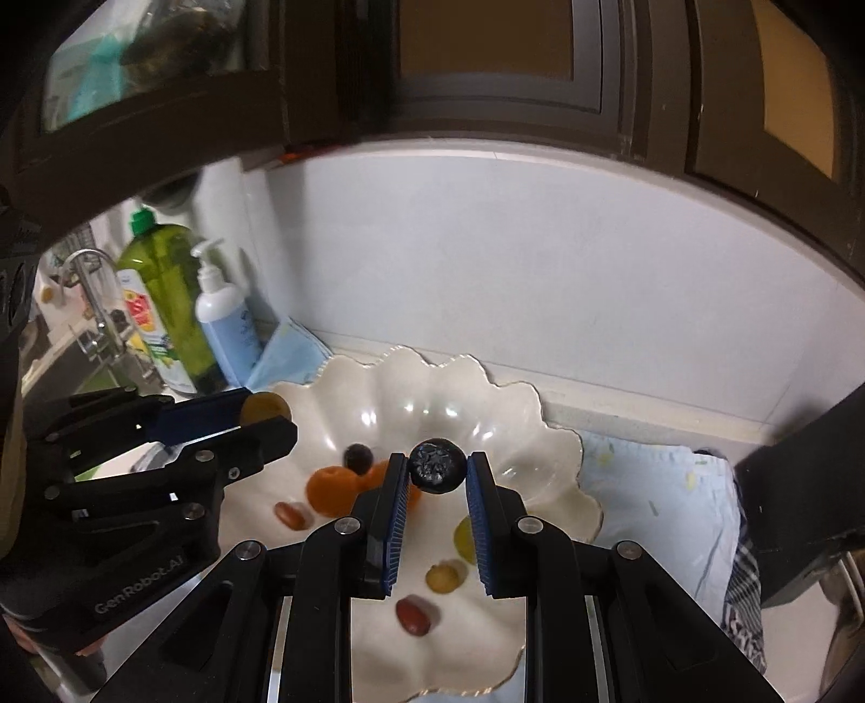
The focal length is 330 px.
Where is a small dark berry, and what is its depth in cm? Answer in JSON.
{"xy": [437, 466], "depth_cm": 11.8}
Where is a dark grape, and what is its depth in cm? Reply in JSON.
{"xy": [358, 459], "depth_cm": 27.0}
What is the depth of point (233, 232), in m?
0.303
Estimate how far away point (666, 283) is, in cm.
20.8
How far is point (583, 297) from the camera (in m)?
0.243
